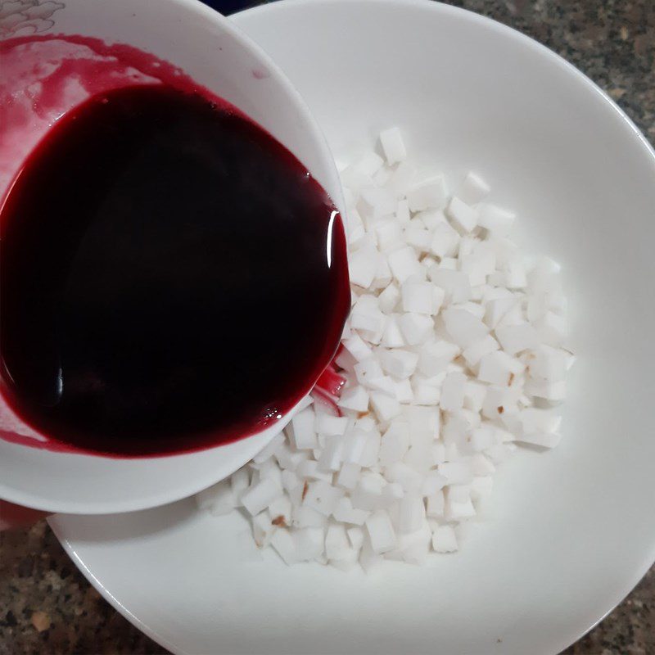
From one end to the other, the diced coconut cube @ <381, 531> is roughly 0.5 inches.
